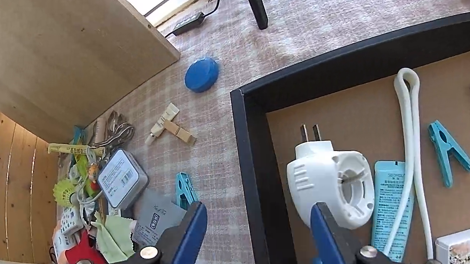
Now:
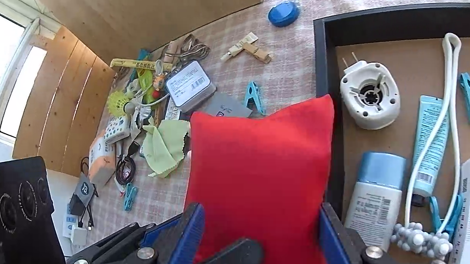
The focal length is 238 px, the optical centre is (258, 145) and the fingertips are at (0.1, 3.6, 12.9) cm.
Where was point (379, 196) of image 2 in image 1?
out of view
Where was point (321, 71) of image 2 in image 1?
[246, 163]
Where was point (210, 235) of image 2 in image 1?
out of view
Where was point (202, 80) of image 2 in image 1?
[131, 174]
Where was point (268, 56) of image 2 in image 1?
[191, 136]
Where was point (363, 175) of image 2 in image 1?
out of view
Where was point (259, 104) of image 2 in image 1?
[192, 200]
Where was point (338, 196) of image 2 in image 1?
out of view
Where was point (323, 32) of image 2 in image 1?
[243, 109]
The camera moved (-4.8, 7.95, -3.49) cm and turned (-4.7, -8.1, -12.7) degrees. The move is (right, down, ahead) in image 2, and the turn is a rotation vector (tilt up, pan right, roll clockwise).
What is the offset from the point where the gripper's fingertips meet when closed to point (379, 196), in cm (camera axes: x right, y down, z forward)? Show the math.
Same point in image 1: out of view, so can't triangulate
Depth by eye ≈ 17.7 cm
Right of the camera ≈ 10.1 cm
Down from the camera ≈ 4.3 cm
From the fingertips = (right, down, depth) − fingertips = (10.1, 4.3, 17.7) − (0.1, 3.6, 12.9) = (10.0, 0.7, 4.8) cm
Between the fingers? no
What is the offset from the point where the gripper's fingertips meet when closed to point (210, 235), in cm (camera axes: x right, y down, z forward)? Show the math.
Same point in image 1: out of view, so can't triangulate
Depth by eye ≈ 12.5 cm
Right of the camera ≈ -2.7 cm
Down from the camera ≈ 5.1 cm
From the fingertips = (right, down, depth) − fingertips = (-2.7, 5.1, 12.5) − (0.1, 3.6, 12.9) = (-2.8, 1.5, -0.4) cm
Between the fingers? maybe
